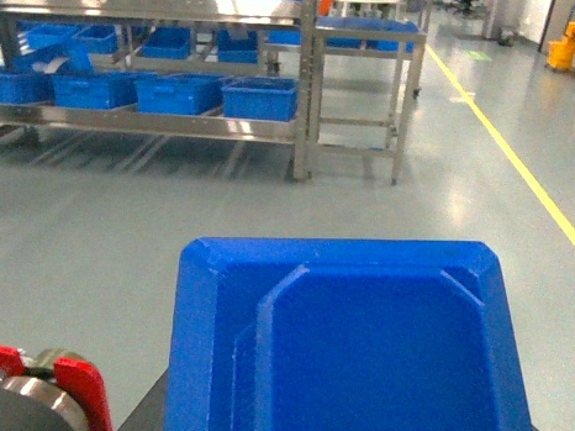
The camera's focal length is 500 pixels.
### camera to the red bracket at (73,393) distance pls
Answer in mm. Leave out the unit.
398

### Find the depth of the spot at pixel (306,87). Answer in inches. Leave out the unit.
99

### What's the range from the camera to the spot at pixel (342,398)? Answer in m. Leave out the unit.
0.06

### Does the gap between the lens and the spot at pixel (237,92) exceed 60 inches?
Yep.

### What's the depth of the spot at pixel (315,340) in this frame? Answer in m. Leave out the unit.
0.06

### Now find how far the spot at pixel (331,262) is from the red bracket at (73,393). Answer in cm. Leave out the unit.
41

